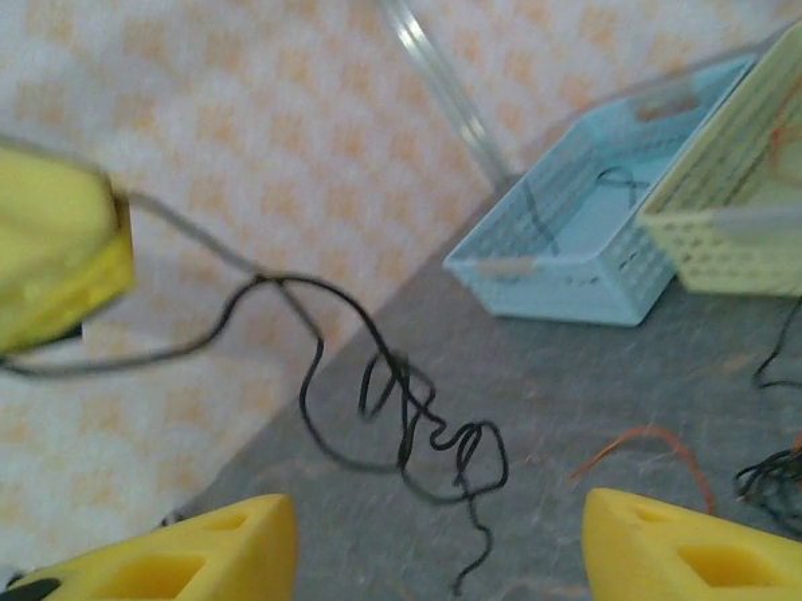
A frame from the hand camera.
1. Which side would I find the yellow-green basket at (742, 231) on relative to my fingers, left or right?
right
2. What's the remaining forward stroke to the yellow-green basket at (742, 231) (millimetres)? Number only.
243
